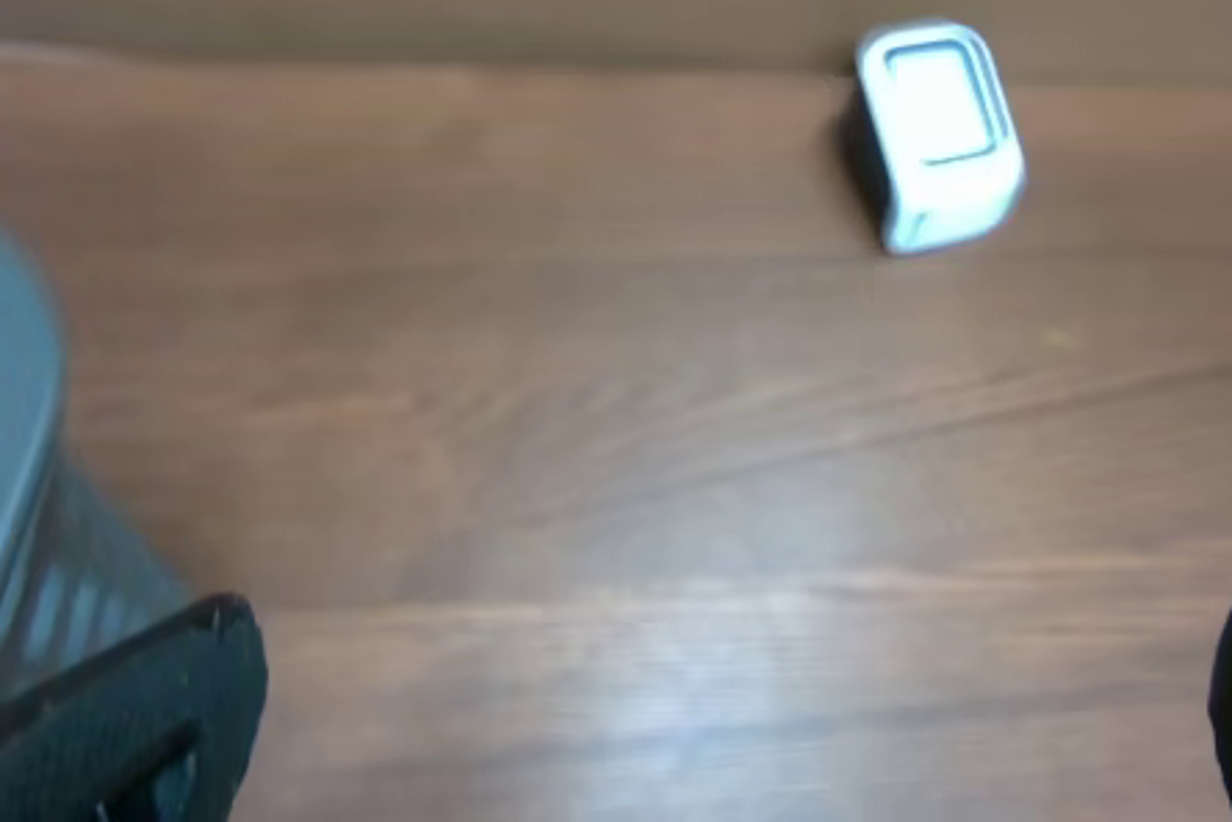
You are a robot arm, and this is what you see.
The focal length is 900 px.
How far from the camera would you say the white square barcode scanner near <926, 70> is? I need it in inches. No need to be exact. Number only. 23
